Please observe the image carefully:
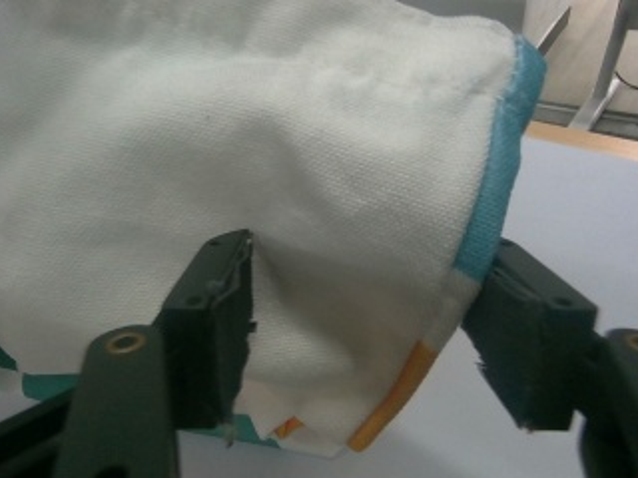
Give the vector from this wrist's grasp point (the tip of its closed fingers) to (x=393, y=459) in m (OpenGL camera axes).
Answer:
(0.028, -0.102, -0.099)

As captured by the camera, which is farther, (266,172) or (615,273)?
(615,273)

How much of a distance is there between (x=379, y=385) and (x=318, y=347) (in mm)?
17

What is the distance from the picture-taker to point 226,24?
112 mm

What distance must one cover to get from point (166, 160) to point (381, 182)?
0.058 metres

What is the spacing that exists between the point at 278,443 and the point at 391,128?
0.599ft

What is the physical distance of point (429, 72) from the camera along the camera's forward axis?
9.0cm

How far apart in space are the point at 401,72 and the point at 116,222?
0.290 ft

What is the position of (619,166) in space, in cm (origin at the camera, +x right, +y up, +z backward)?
(23.5, 5.7, -33.7)

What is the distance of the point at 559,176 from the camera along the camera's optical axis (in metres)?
0.339

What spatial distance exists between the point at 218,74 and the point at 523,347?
88 mm

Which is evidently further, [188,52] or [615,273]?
[615,273]

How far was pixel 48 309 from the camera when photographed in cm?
13.5

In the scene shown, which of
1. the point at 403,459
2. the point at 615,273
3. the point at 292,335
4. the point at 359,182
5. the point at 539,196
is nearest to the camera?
the point at 359,182

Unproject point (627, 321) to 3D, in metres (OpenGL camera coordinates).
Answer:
(0.176, -0.047, -0.246)

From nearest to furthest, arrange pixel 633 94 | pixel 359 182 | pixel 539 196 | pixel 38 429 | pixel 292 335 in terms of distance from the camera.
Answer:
pixel 38 429, pixel 359 182, pixel 292 335, pixel 539 196, pixel 633 94

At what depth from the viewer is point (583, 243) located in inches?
11.40

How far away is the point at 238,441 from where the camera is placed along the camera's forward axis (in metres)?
0.226

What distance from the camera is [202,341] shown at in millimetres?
71

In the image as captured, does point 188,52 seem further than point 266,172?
Yes

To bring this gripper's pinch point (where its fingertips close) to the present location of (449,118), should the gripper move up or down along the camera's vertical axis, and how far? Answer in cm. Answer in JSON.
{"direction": "up", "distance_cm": 3.0}

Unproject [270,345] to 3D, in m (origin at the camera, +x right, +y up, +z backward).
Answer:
(-0.012, -0.027, -0.108)

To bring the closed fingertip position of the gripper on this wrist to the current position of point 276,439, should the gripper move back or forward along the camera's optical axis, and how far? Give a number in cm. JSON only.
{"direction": "forward", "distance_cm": 9.3}

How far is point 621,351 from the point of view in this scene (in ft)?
0.211

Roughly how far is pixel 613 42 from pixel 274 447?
1707 mm

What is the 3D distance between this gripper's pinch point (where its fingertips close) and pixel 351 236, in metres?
0.027

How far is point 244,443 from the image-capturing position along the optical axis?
22.5 centimetres
